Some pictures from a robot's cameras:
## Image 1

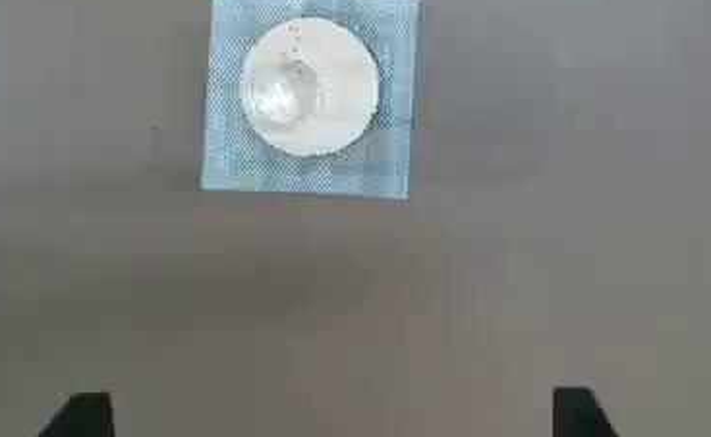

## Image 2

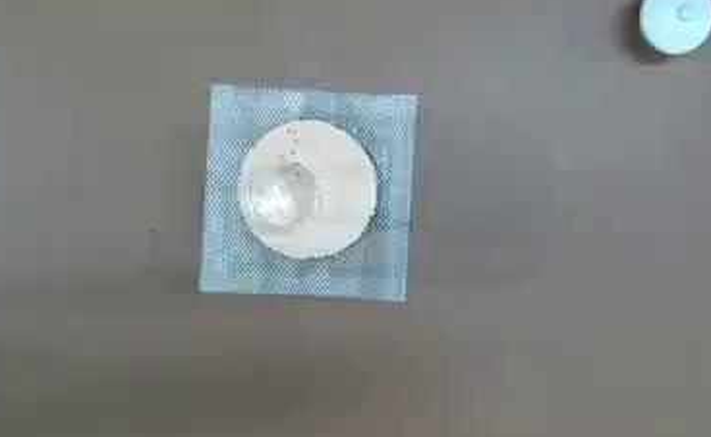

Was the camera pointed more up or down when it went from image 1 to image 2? up
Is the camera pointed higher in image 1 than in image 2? no
